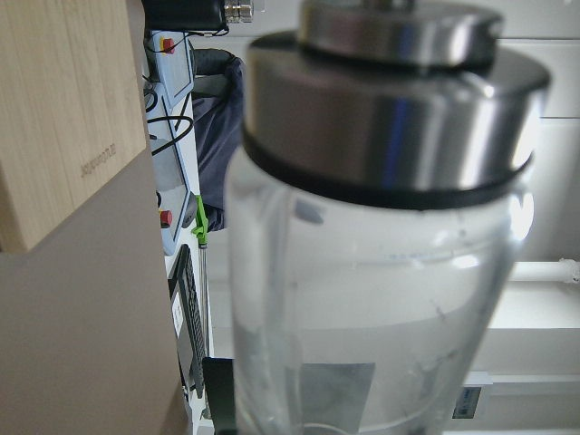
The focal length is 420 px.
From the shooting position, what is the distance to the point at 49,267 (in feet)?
1.119

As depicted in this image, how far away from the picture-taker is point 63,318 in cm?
36.3

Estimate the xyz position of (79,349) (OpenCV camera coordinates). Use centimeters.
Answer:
(-19.7, 12.4, 38.9)

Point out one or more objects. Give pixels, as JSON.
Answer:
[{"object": "bottle", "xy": [381, 273]}]

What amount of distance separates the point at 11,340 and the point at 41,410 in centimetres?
7.2

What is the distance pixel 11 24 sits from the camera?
0.790 ft

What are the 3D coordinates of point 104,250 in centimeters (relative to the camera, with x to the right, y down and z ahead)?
(-19.2, 3.5, 43.2)

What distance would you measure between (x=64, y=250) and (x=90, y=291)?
64 mm

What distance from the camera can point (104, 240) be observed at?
430 millimetres

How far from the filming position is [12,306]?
11.78 inches

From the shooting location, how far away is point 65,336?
1.200ft

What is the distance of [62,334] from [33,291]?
0.192 ft

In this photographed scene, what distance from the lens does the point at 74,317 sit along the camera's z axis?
381 millimetres

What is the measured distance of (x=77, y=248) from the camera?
1.245 ft
